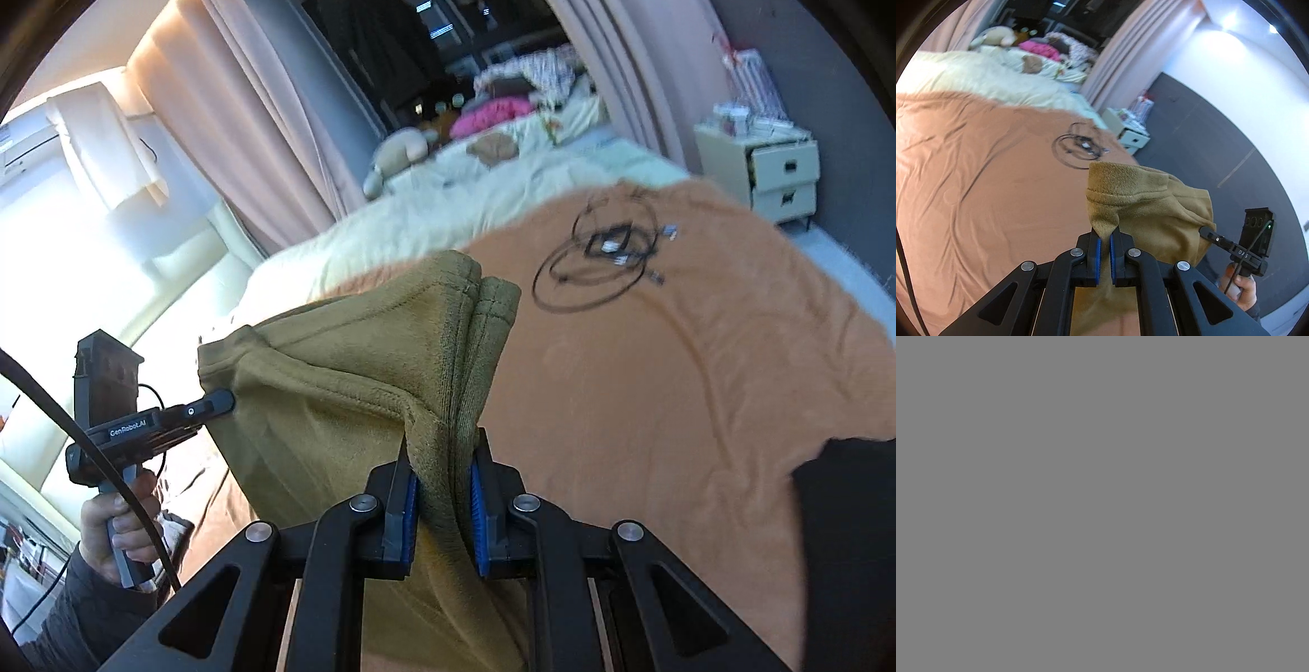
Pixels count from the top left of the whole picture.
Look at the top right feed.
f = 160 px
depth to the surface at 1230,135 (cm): 106.0
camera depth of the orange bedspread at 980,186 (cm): 31.9
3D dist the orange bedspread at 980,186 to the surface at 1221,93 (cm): 185.0
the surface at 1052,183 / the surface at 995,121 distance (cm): 34.7
